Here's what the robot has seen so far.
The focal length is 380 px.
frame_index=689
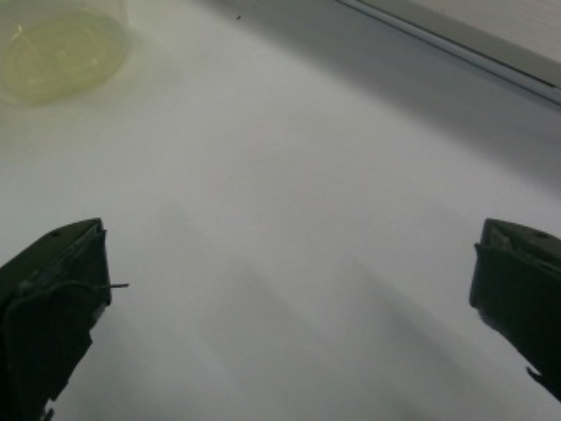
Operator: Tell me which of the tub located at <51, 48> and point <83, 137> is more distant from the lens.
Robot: The tub located at <51, 48>
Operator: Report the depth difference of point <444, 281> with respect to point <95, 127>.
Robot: -37 millimeters
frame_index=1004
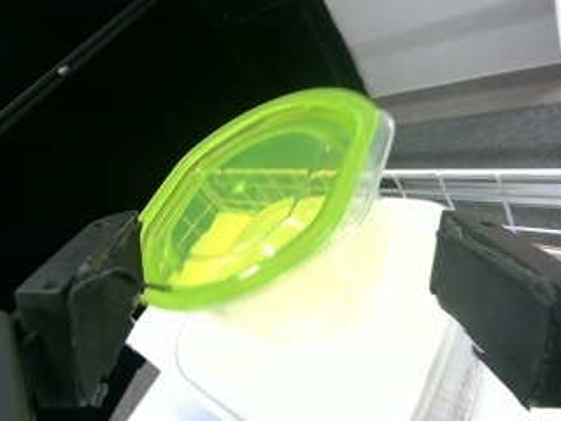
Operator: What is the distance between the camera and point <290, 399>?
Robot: 140 millimeters
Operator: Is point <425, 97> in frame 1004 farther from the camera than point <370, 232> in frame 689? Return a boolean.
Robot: True
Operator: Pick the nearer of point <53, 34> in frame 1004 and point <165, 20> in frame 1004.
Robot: Point <53, 34> in frame 1004
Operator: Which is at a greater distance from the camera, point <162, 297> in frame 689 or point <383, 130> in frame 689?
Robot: Point <383, 130> in frame 689
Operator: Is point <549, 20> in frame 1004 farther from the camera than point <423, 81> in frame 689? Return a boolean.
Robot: True
